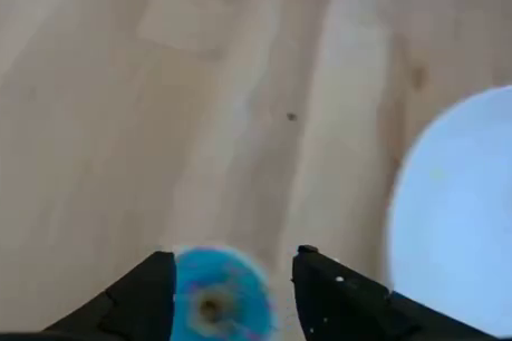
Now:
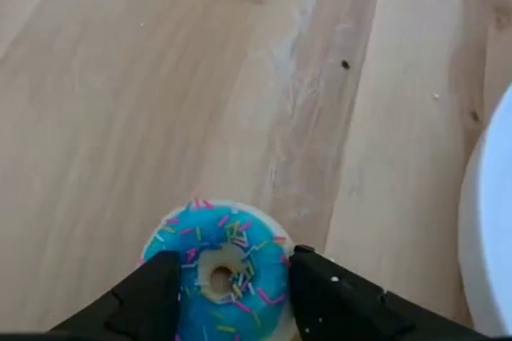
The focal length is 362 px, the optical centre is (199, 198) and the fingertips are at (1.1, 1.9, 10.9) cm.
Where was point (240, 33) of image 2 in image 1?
[205, 89]
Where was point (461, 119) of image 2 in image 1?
[385, 166]
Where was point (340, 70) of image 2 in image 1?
[287, 122]
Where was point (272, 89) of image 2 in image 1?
[231, 138]
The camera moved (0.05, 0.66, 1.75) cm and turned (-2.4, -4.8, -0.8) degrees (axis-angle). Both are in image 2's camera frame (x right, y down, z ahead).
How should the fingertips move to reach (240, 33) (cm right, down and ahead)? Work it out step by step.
Match in image 1: (205, 89)
Lens distortion: small
Without the rotation = (205, 89) rotated by (2.4, 4.8, 0.8) degrees = (237, 72)
Disparity in y = 72 - 33 = 39 px
Pixels from centre = 72 - 198 = -126 px
Depth = (focal length × move down - pixels from centre × move ahead) / disparity = (362 × 0.66 - (-126) × 1.75) / 39 = (238.92 - (-220.5)) / 39 = 459.42 / 39 = 11.8 cm
Right of the camera = (x - centre x) × depth / focal length = (240 - 199) × 11.8 / 362 = 1.3 cm
Down from the camera = (y - centre y) × depth / focal length = (33 - 198) × 11.8 / 362 = -5.4 cm
Offset = (right, down, depth) - fingertips = (1.3, -5.4, 11.8) - (1.1, 1.9, 10.9) = (0.2, -7.3, 0.9) cm
Between the fingers? no
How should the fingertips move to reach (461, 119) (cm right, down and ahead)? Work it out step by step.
Match in image 1: (385, 166)
Lens distortion: small
Without the rotation = (385, 166) rotated by (2.4, 4.8, 0.8) degrees = (427, 152)
Disparity in x = 427 - 461 = -34 px
Pixels from centre = 427 - 199 = 228 px
Depth = (focal length × move right - pixels from centre × move ahead) / disparity = (362 × 0.05 - 228 × 1.75) / (-34) = (18.1 - 399) / (-34) = -380.9 / (-34) = 11.2 cm
Right of the camera = (x - centre x) × depth / focal length = (461 - 199) × 11.2 / 362 = 8.1 cm
Down from the camera = (y - centre y) × depth / focal length = (119 - 198) × 11.2 / 362 = -2.4 cm
Offset = (right, down, depth) - fingertips = (8.1, -2.4, 11.2) - (1.1, 1.9, 10.9) = (7.0, -4.3, 0.3) cm
Between the fingers? no
